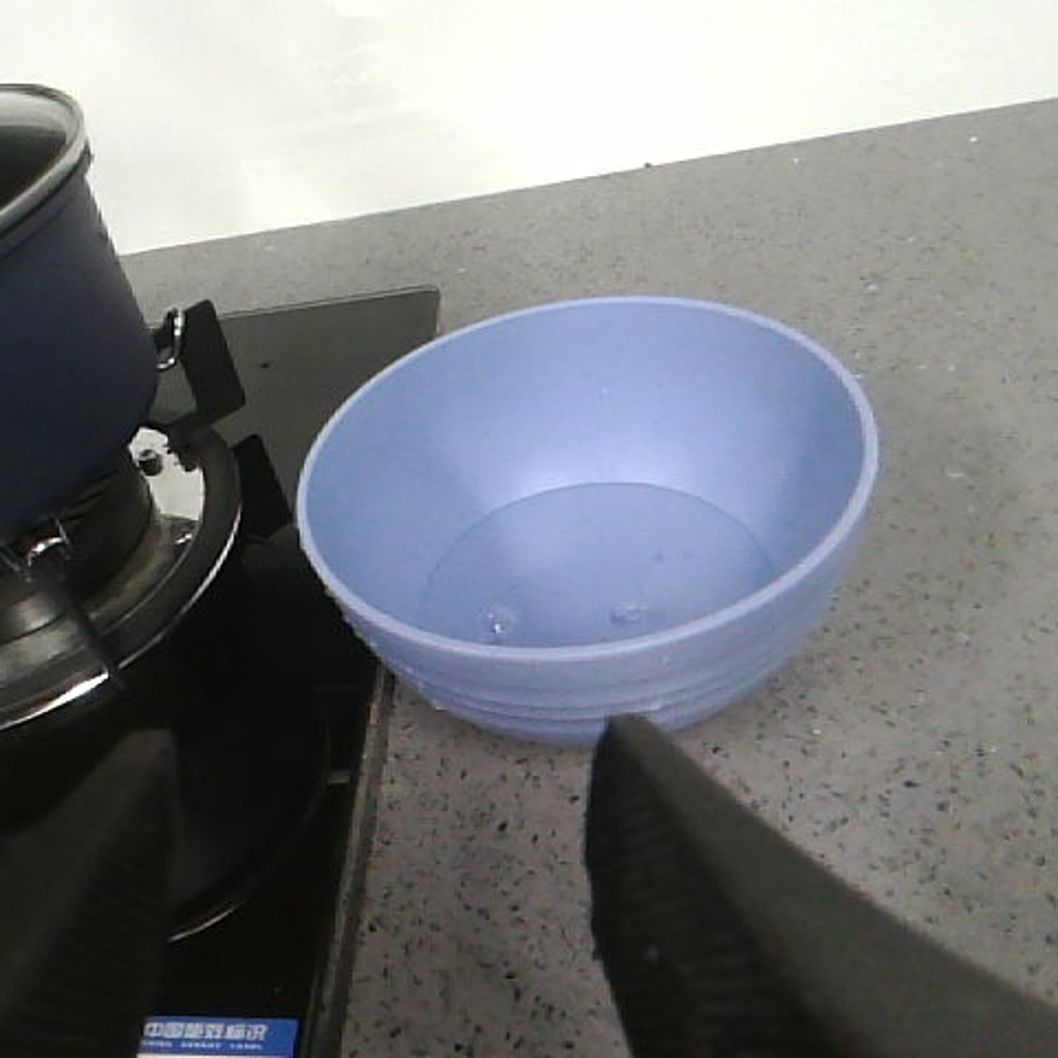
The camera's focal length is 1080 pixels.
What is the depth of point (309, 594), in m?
0.370
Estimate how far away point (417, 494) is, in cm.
33.8
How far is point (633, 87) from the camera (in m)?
0.541
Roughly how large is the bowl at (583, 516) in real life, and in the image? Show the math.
True size: about 13.7 cm
Edges: (298, 520), (860, 520)
Size in pixels = 860 - 298 = 562 px
